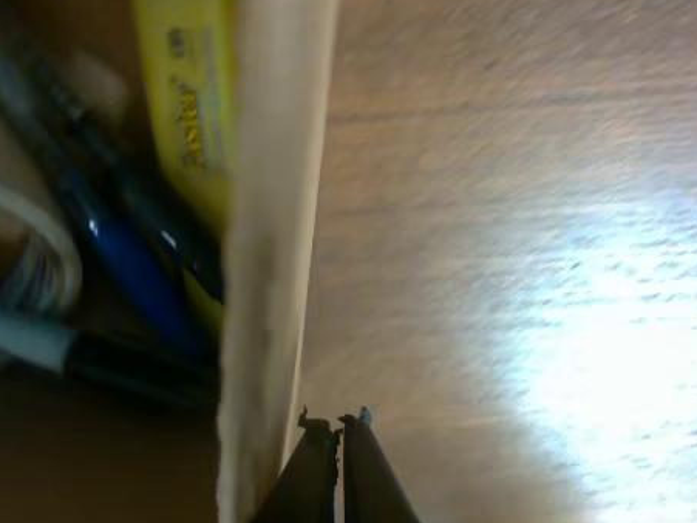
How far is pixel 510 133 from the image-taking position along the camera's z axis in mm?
142

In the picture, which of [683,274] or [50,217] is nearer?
[50,217]

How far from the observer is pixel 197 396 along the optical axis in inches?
5.80

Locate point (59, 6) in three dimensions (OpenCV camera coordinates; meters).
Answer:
(-0.076, -0.067, 0.129)

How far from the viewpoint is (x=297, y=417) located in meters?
0.18

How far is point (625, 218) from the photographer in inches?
5.97

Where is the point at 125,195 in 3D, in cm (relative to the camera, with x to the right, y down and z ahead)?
(-6.0, -1.8, 13.5)

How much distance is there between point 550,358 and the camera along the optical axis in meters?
0.17

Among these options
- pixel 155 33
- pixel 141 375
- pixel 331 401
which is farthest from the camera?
pixel 331 401

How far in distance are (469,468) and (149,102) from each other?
0.16 m

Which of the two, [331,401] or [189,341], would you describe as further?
[331,401]

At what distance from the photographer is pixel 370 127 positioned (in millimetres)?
141

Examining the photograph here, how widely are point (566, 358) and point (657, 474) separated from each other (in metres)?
0.07

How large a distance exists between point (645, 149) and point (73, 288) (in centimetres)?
17.0

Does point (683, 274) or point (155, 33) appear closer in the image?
point (155, 33)

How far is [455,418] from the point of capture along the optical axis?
0.18m

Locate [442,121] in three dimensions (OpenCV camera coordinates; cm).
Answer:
(2.6, -3.9, 14.1)

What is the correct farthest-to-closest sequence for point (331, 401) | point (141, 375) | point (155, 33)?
point (331, 401) → point (141, 375) → point (155, 33)

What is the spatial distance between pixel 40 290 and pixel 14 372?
0.138ft

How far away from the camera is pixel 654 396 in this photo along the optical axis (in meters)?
0.17

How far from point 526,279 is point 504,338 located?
0.071 ft

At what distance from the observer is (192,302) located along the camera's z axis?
0.475ft

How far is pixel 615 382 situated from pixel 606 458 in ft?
0.11
